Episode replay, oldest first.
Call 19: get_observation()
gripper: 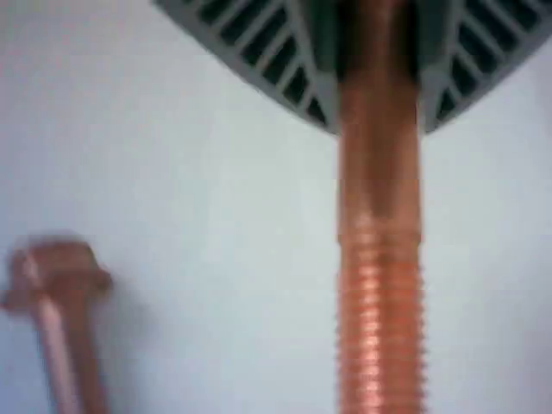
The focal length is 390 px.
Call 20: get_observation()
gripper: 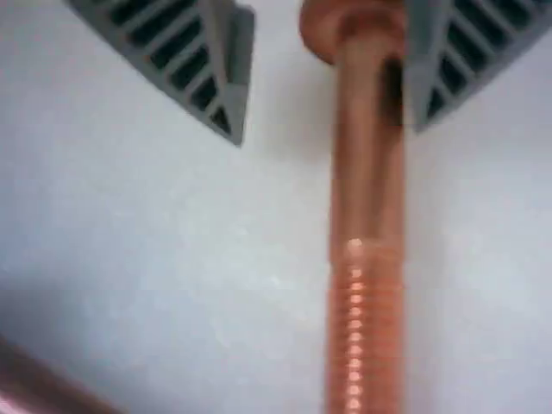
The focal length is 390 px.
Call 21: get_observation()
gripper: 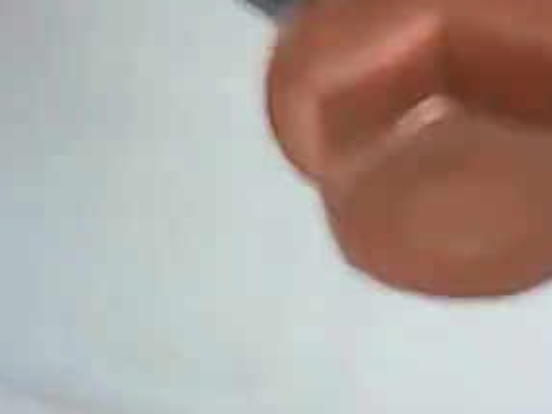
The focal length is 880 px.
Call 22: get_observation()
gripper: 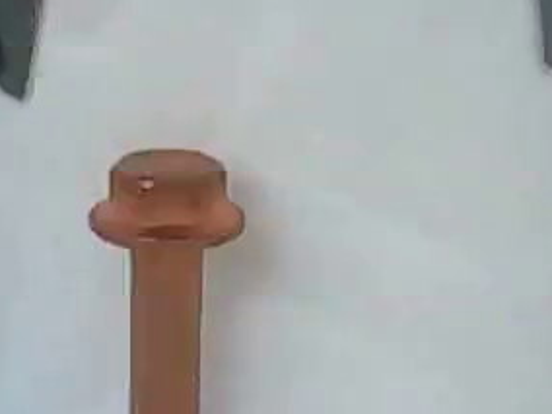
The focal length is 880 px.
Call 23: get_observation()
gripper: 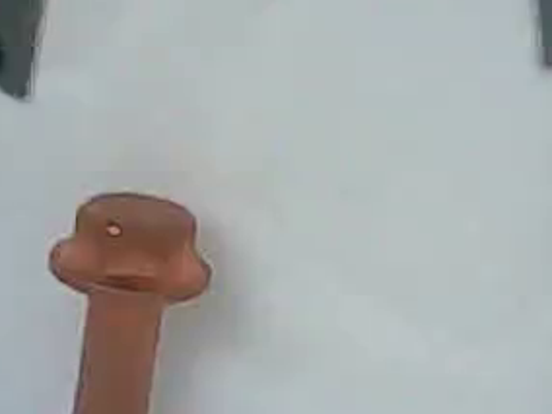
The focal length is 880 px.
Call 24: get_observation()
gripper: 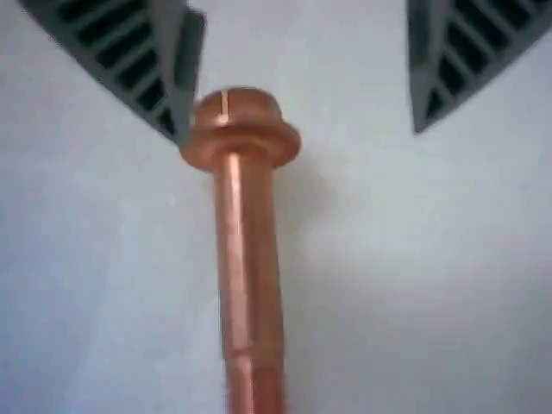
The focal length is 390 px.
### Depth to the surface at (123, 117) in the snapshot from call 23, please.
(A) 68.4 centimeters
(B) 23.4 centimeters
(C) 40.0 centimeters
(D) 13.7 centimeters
B

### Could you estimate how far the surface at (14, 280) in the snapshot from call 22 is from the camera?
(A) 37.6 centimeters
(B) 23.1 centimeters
B

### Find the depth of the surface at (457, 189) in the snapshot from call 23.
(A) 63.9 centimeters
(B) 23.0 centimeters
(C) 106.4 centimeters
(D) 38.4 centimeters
B

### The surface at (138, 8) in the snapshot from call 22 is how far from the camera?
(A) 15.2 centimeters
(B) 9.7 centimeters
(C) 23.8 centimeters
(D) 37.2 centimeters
C

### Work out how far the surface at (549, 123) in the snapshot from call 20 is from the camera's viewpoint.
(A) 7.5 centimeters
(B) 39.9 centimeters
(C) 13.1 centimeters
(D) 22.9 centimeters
C

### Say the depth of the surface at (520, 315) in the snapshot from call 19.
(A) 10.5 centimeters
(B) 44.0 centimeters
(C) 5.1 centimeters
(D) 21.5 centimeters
D

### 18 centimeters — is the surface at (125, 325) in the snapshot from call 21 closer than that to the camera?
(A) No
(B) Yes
A

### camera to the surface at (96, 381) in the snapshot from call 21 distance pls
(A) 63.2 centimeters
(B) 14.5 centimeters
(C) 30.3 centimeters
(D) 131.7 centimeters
C

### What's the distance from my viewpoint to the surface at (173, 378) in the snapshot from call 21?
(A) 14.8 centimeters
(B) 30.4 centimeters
B

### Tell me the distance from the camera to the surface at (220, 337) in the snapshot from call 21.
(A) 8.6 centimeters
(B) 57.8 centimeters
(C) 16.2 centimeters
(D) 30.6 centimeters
D

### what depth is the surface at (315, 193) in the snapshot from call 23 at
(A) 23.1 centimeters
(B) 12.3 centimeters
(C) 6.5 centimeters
A

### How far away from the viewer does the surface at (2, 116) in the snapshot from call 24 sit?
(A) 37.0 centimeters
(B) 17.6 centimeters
B

